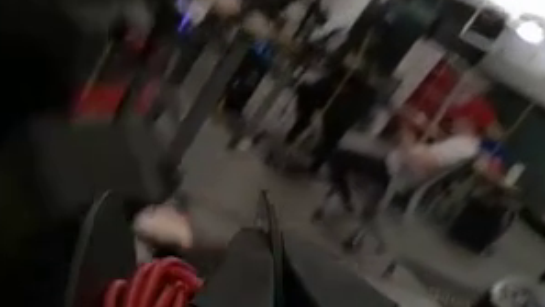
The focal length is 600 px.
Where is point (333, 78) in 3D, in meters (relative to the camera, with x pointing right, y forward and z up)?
(0.438, 4.511, 0.558)

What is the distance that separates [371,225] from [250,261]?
410.8 cm

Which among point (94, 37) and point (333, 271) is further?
point (94, 37)

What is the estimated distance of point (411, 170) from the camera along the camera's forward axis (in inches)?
158.98

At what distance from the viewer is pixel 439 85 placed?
455.4 cm

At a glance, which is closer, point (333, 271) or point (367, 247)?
point (333, 271)

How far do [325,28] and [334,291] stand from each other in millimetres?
4625

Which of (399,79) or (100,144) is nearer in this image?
(100,144)

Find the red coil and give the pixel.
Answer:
(156, 304)

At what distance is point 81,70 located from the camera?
0.231m

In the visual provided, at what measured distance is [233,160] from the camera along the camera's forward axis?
4.033 meters

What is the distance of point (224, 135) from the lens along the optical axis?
4.386 metres

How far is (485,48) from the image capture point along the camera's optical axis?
488.4 cm

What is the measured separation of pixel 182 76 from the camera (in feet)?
10.963

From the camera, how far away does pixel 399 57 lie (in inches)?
175.61

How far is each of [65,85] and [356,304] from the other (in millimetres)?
186

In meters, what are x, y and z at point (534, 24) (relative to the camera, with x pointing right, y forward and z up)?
(2.026, 4.832, 0.998)

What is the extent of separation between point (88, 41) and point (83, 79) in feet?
0.054
